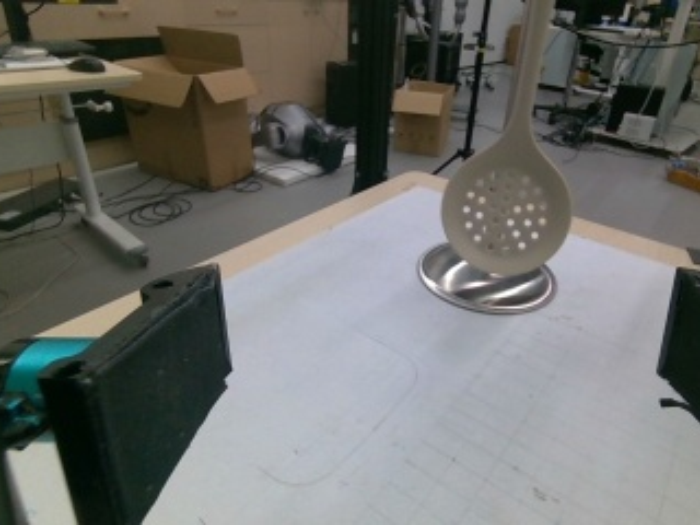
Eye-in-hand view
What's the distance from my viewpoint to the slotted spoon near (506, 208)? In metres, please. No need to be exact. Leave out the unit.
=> 0.41
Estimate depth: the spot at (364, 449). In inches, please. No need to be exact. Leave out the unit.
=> 12
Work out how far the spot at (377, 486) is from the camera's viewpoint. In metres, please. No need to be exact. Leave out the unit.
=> 0.29
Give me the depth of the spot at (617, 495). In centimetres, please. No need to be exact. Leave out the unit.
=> 28
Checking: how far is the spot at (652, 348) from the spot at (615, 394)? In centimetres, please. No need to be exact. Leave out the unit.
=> 8
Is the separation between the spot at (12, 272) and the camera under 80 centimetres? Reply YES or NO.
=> NO.
